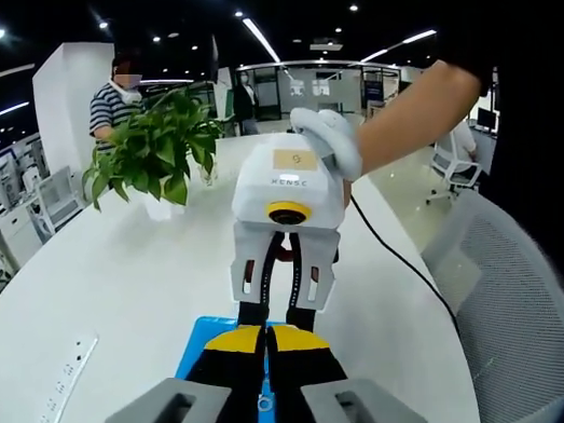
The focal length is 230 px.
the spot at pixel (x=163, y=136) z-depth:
425 mm
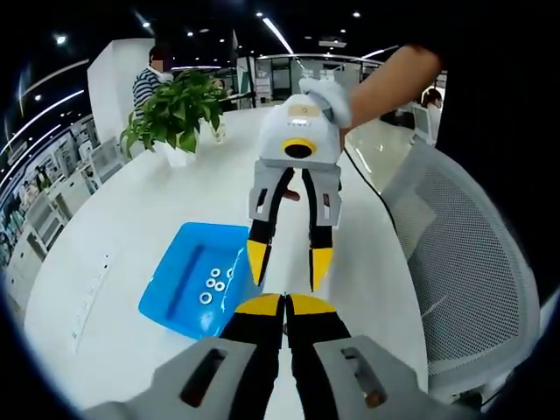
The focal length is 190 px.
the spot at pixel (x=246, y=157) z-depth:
588 mm
